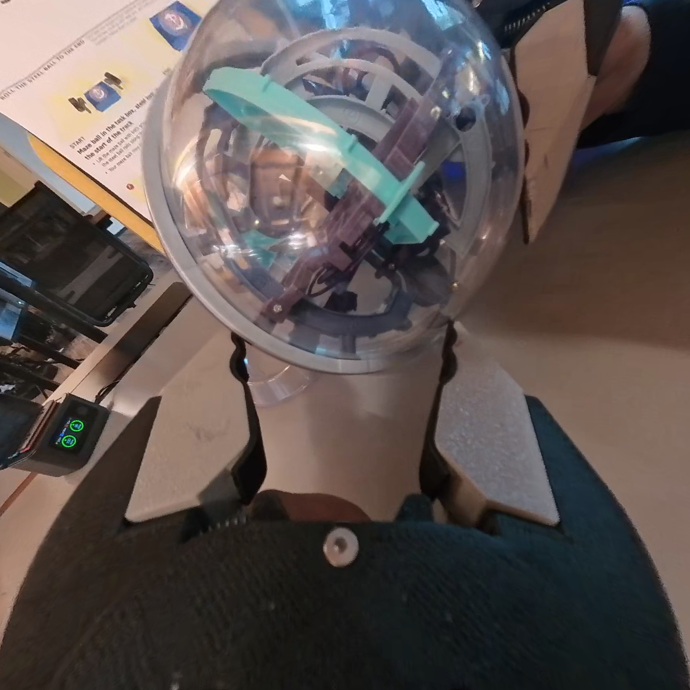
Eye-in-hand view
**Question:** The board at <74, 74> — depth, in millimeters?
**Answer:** 293 millimeters or so.

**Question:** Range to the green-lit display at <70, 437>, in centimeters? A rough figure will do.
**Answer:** 31 centimeters or so.

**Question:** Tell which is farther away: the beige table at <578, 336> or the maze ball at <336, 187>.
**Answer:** I'd go with the beige table.

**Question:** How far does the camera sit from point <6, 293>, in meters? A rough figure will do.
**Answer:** It's about 0.51 meters away.

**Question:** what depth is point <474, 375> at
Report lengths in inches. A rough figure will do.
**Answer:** Depth: 4 inches.

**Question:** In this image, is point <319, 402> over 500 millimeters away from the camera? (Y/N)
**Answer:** N

